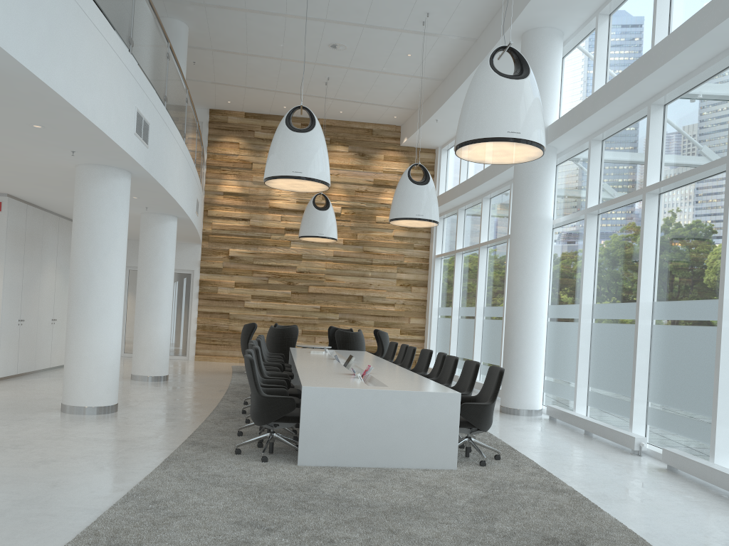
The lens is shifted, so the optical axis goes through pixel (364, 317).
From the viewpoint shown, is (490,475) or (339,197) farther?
(339,197)

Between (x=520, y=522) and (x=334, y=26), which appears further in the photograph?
(x=334, y=26)

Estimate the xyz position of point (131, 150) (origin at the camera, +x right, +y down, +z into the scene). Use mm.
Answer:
(-2681, -1915, 7260)

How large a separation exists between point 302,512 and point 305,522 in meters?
0.25

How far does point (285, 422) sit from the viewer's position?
19.5ft

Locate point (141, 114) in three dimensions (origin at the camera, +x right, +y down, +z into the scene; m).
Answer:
(-2.67, -2.42, 7.55)

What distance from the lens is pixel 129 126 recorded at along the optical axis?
7.13 metres

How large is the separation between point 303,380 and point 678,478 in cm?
381

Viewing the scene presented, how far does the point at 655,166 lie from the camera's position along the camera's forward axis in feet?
25.3

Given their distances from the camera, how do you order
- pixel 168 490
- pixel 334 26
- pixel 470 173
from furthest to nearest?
pixel 470 173, pixel 334 26, pixel 168 490

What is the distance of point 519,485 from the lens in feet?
18.0

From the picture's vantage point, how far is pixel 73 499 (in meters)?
4.45

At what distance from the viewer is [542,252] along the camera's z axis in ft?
32.7

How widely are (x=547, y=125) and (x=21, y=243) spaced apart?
907 cm

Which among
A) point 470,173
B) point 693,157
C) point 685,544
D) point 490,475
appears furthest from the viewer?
point 470,173

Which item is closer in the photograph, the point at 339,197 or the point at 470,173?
the point at 470,173

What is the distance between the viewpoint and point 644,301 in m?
7.71

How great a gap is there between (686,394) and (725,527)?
8.14 feet

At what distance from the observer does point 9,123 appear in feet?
20.3

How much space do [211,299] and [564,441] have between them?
36.8 feet

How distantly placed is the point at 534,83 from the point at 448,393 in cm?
305

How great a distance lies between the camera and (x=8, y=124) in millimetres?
6234

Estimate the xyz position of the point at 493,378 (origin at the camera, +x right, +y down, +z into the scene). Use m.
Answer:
(1.33, 0.64, 6.51)
